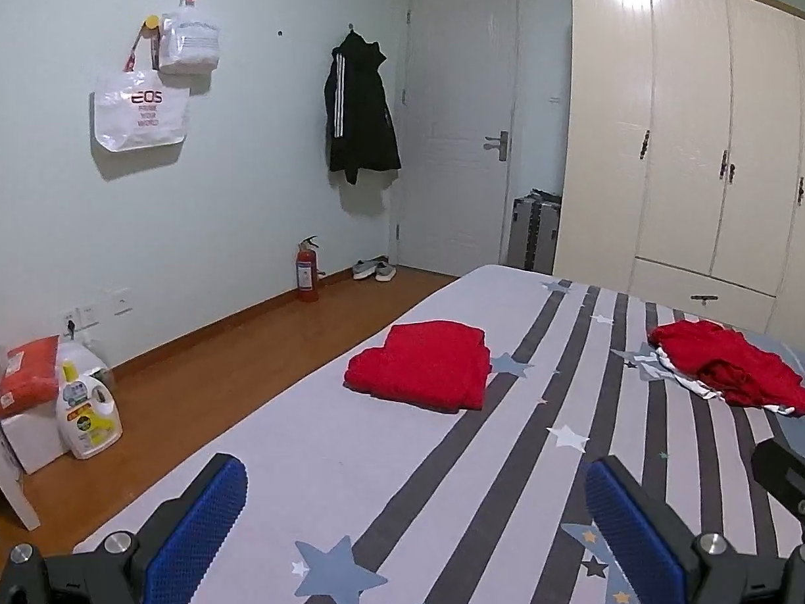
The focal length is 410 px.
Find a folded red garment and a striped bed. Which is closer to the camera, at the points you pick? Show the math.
Folded red garment: pixel (421, 366), depth ≈ 72.0 cm
Striped bed: pixel (362, 472), depth ≈ 52.4 cm
Comparison: 52.4 < 72.0
Closer: striped bed
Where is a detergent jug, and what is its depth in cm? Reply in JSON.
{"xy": [86, 412], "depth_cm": 96.8}
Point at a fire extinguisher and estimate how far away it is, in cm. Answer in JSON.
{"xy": [308, 271], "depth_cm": 224.8}
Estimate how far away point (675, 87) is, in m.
1.305
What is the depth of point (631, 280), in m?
1.772
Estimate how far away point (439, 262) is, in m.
2.882
